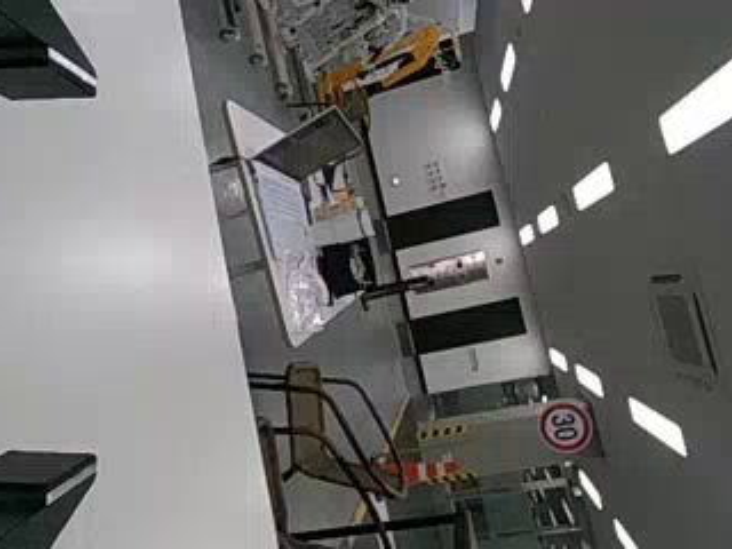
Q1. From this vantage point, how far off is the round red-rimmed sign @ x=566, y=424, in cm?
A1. 448

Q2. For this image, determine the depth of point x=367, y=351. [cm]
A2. 647

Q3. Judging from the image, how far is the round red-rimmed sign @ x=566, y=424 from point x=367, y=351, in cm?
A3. 267

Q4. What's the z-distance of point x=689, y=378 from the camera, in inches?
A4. 157

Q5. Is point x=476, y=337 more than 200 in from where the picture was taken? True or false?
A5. True

